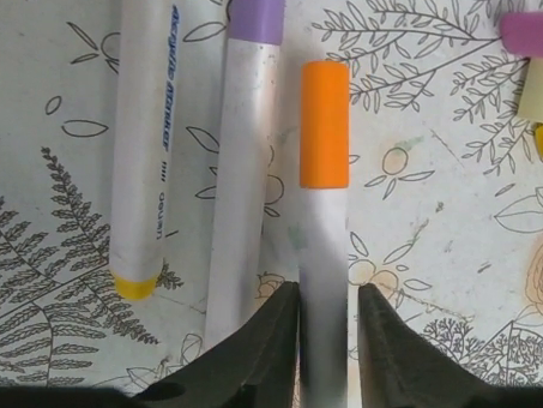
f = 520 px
how far in front of the tool tip is the orange cap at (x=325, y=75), along the approach
[mm] Format: JSON
=> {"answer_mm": 22}
